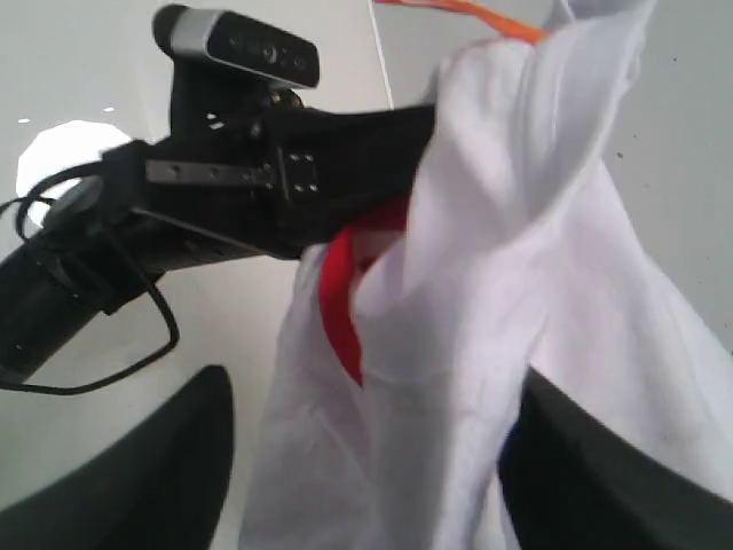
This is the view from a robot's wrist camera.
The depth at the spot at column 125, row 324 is 594 mm.
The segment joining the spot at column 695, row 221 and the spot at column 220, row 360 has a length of 507 mm.
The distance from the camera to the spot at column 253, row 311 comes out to 638 mm.
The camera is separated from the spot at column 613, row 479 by 74 mm.
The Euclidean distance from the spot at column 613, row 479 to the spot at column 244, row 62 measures 237 mm.
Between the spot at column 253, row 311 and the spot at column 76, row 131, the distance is 261 mm.
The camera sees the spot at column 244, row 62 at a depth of 261 mm.
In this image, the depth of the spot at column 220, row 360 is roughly 626 mm.
